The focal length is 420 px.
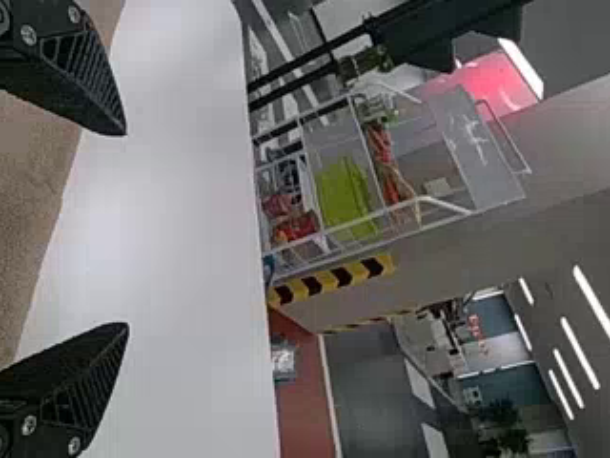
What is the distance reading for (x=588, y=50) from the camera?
4514 mm

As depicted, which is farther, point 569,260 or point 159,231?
point 569,260

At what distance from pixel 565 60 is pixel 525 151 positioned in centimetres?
356.5

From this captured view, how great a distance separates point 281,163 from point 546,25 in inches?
171.50

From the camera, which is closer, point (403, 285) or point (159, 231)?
point (159, 231)

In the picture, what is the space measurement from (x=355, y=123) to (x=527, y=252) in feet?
4.270

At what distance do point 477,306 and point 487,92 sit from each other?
29.656 feet

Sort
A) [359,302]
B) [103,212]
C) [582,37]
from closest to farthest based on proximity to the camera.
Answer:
[103,212] < [359,302] < [582,37]

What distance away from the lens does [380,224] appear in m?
1.832

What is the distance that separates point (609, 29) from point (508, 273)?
3.161 meters

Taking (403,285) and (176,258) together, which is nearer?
(176,258)

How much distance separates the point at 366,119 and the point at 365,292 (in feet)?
3.714

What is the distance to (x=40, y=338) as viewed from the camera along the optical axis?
11.06 inches

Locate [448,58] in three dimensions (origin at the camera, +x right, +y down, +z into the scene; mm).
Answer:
(782, -932, 2282)

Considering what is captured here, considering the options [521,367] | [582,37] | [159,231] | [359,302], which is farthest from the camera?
[521,367]

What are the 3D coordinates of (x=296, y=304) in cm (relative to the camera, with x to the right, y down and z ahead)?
(-6.0, 48.6, 267.9)

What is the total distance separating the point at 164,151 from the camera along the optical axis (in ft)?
1.691

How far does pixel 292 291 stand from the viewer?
8.313ft

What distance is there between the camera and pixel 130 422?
0.326 metres

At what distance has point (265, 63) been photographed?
497.7 centimetres

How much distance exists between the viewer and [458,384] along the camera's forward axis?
11209 millimetres

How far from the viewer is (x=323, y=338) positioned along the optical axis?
356.0 centimetres

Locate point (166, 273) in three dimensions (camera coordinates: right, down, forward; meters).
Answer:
(-0.148, 0.048, 0.434)
